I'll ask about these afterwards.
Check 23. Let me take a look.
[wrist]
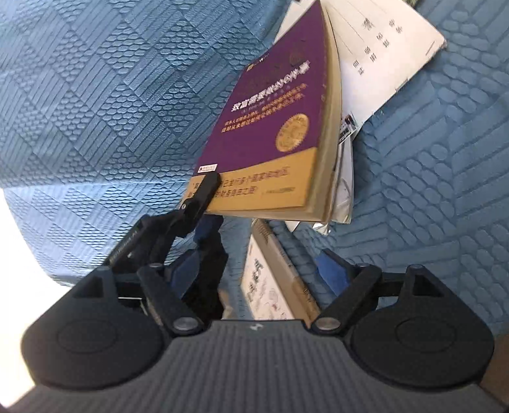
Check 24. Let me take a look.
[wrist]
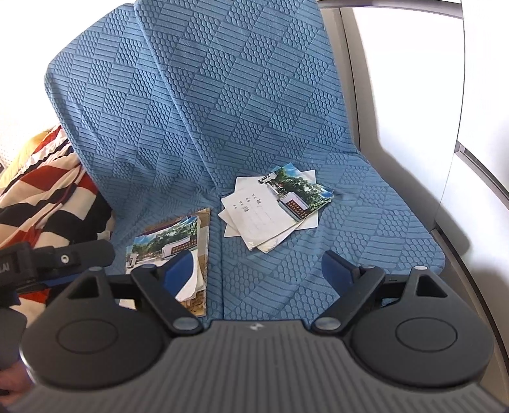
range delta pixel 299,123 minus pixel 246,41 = 12.2 cm.
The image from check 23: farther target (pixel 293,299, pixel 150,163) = Pixel 150,163.
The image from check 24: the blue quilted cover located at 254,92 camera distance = 45.6 cm.
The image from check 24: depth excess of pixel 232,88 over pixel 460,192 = 12.6 cm.
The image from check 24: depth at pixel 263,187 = 54.7 cm.
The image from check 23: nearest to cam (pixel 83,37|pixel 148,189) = Pixel 83,37.
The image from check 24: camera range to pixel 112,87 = 43.8 cm.
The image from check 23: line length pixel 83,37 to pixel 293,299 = 43.9 cm.
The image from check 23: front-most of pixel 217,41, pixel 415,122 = Pixel 415,122.
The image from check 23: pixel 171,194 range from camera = 41.4 cm.
